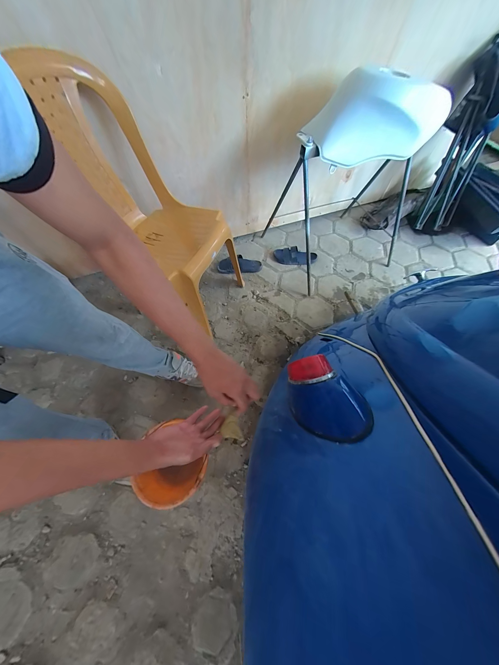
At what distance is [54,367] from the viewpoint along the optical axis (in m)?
1.08

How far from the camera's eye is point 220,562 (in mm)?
741

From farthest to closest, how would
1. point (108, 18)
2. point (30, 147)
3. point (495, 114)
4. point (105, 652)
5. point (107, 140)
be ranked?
point (495, 114), point (107, 140), point (108, 18), point (105, 652), point (30, 147)

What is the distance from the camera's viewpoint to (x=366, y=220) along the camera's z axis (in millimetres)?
1453

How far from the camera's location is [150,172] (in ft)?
3.01

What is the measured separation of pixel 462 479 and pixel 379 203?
1.84 meters

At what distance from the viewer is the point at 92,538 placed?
762mm

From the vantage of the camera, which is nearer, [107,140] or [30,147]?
[30,147]

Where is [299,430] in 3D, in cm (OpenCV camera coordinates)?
(9.2, 17.9, 41.9)

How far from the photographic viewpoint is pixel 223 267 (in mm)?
1324

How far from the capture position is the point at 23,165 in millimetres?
195

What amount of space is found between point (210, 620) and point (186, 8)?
6.282 ft

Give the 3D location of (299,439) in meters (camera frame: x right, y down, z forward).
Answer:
(0.089, 0.188, 0.402)

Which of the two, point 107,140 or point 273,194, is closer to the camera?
point 107,140

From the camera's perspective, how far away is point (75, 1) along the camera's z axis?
67.4 centimetres

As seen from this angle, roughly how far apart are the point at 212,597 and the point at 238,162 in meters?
1.72

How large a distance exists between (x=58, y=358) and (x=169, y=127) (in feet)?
3.69

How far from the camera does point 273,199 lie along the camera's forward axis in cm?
122.2

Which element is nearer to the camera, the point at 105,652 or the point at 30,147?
the point at 30,147

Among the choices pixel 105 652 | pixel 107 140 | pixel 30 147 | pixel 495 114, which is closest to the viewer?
pixel 30 147

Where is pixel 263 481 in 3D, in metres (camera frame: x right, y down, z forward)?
(0.025, 0.264, 0.403)

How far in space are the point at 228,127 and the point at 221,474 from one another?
1446 millimetres

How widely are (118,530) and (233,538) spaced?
392 millimetres
